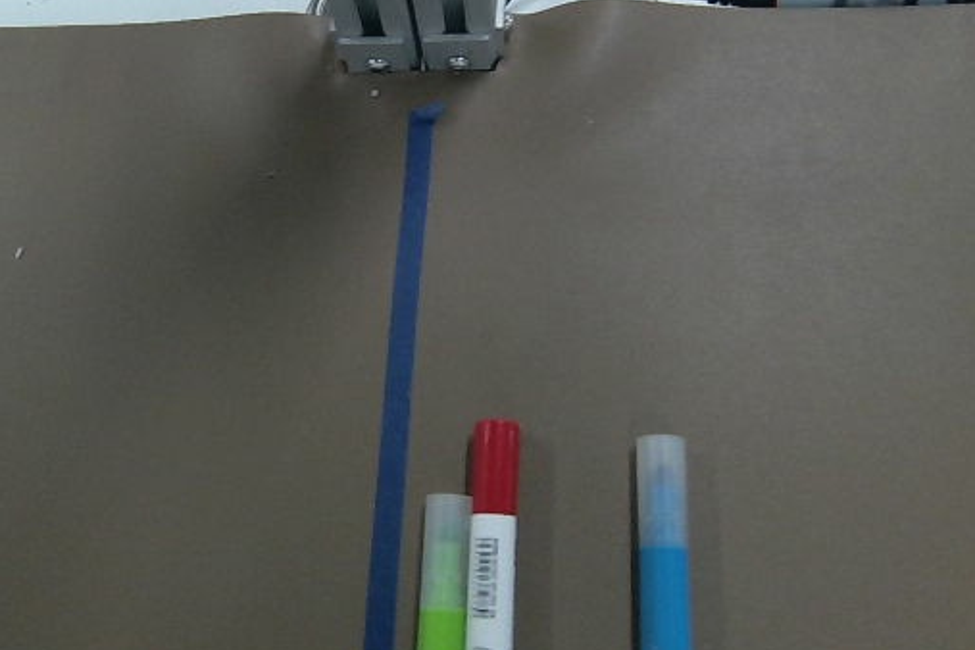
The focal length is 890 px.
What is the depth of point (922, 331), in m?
0.31
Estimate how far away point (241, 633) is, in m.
0.30
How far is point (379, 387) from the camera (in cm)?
32.4
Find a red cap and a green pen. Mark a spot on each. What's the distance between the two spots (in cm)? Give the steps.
Red cap: at (497, 437), depth ≈ 30.1 cm
Green pen: at (447, 520), depth ≈ 29.6 cm
Gap across the image ≈ 3.1 cm
Depth gap = 30.1 − 29.6 = 0.5 cm
Distance = √(gap across the image² + depth gap²) = √(3.1² + 0.5²) = 3.1 cm
